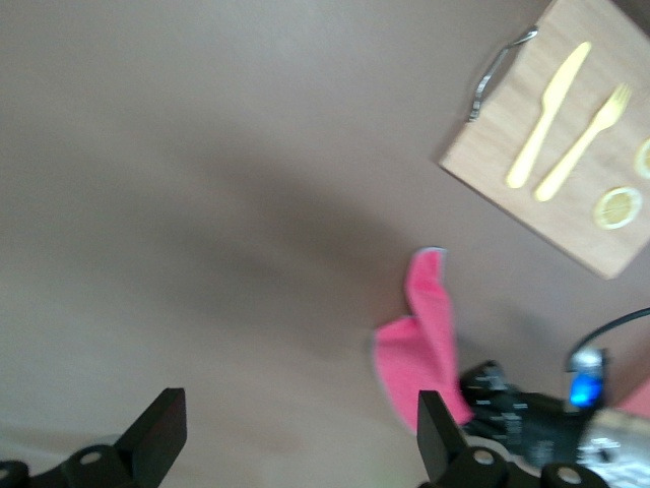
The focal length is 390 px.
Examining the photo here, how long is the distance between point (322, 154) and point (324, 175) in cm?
2.6

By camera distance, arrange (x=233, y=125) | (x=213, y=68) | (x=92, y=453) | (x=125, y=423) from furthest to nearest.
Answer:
1. (x=125, y=423)
2. (x=233, y=125)
3. (x=213, y=68)
4. (x=92, y=453)

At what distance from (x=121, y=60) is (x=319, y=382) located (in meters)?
0.500

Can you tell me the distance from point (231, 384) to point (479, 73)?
54.1 centimetres

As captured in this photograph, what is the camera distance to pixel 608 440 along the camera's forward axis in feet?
1.180

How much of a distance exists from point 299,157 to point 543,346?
50.4cm

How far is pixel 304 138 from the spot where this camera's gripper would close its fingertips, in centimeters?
34.9

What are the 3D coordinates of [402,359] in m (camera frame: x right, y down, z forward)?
(0.110, 0.164, 0.582)

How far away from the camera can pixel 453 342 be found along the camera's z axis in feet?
2.026

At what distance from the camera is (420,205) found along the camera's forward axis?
51.1 cm

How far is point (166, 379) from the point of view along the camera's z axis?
580 mm

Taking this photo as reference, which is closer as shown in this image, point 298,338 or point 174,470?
point 298,338

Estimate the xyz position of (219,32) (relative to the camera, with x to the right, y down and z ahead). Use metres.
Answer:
(-0.111, -0.222, 0.402)

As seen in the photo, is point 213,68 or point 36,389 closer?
point 213,68

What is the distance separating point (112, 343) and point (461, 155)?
0.530m

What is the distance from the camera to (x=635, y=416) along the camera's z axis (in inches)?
14.46

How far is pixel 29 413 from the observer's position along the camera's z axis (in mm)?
578

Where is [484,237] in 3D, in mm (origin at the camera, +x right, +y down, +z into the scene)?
(218, -15, 546)

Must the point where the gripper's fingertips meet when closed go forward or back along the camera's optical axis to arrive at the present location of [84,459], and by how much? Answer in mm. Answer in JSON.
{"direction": "back", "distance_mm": 63}

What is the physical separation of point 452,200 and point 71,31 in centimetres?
46.2

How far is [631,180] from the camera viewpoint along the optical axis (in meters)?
0.531

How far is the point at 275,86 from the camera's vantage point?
1.410 ft

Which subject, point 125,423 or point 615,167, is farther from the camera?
point 125,423

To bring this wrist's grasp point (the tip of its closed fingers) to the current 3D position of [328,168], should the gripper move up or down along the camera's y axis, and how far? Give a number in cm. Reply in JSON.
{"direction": "up", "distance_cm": 15.9}

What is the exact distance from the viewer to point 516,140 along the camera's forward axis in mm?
487

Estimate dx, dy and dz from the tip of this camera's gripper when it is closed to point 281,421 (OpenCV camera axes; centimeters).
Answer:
(-6.6, 22.2, 48.0)

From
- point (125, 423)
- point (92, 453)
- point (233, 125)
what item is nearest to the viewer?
point (92, 453)
